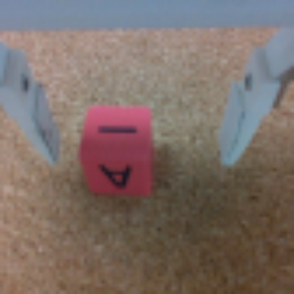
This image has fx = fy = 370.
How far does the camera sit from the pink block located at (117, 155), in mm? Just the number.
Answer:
179
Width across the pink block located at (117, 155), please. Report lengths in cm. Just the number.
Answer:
3.4
